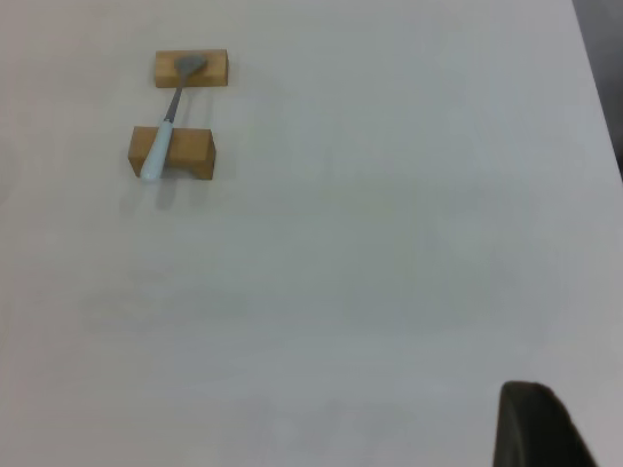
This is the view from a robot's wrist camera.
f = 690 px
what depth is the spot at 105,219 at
Maybe 533 millimeters.
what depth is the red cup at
I can't see the red cup here.
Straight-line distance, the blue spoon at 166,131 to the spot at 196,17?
That's roughly 158 millimeters.
